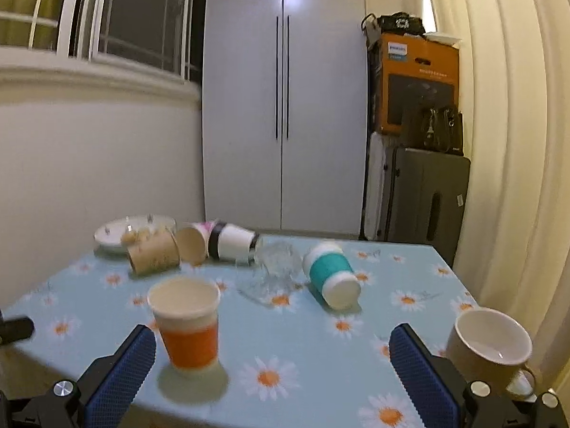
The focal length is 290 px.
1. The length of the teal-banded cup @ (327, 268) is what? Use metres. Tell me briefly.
0.106 meters.
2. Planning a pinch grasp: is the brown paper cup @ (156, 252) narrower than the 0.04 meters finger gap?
no
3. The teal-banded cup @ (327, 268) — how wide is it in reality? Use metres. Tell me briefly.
0.062 meters
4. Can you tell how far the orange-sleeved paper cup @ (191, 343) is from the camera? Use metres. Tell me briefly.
Maybe 0.262 meters.
